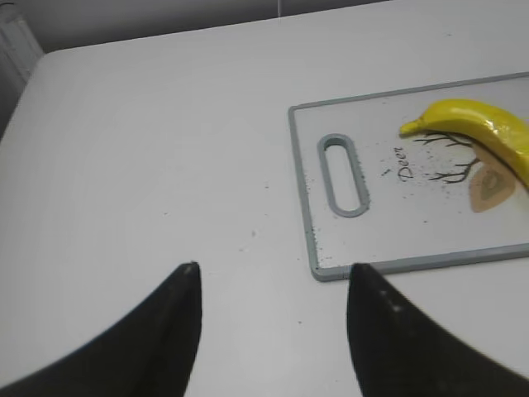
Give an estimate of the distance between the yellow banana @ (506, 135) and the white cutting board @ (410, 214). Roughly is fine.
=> 123 millimetres
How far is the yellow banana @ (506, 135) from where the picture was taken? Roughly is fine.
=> 400 millimetres
